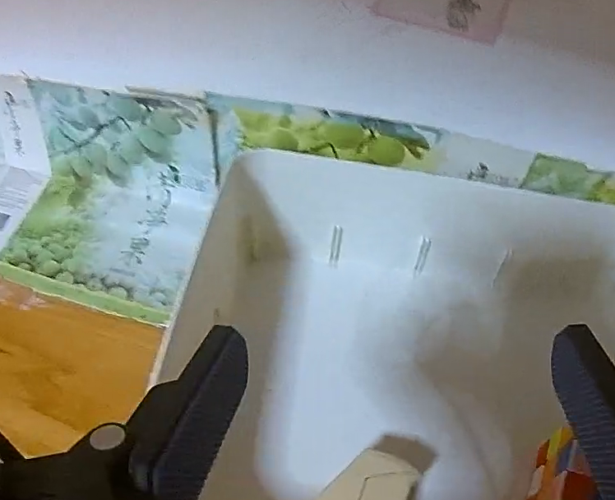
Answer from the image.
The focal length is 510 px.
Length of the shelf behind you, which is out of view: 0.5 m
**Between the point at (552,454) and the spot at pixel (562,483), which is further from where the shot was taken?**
point at (552,454)

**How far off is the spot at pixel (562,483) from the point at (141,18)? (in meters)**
0.344

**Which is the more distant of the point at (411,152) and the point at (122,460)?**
point at (411,152)

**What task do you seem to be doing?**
Picking or placing objects in a bin

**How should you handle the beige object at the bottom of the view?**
Line it up between your fingers and close them gently, keeping clear of the walls around it.

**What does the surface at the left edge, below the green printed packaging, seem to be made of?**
It seems to be made of wood, or something with a wood-like finish.

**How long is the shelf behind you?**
The shelf behind you is 0.5 m long.

